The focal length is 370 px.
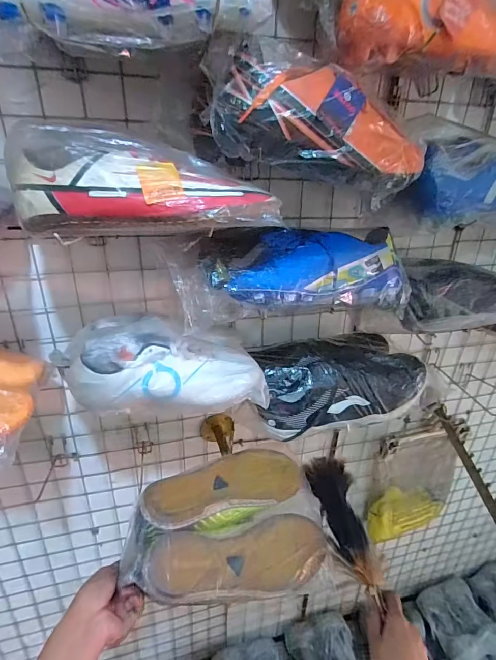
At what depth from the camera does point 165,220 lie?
0.377m

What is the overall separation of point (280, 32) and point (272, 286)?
13.94 inches

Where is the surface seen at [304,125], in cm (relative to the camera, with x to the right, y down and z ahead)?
(5.9, -21.3, 38.1)

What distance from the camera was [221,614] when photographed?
41.98 inches

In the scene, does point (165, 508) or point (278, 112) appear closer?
point (278, 112)

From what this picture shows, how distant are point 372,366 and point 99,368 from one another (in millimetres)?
389

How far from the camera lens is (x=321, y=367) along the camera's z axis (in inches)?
21.83

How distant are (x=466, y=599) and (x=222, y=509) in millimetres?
1254

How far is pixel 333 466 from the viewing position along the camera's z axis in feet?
2.056

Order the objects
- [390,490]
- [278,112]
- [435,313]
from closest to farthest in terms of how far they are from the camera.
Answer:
[278,112], [435,313], [390,490]

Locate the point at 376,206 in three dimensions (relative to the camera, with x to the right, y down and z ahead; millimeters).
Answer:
(170, -164, 486)

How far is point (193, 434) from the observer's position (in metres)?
0.762

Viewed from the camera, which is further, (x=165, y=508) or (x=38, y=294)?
(x=38, y=294)

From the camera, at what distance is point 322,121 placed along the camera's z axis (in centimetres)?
38.2

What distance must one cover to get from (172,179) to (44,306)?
0.329 m

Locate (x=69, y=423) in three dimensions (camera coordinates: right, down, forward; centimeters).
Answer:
(-32.7, 17.3, 67.8)

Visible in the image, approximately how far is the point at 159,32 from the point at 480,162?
42.1cm

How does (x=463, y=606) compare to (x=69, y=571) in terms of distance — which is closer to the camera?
(x=69, y=571)

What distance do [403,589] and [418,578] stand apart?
6.2 cm

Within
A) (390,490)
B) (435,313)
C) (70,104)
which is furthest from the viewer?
(390,490)

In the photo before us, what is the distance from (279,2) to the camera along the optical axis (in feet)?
1.569

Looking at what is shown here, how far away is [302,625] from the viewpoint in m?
1.167

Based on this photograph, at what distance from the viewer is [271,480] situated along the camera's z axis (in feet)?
1.968
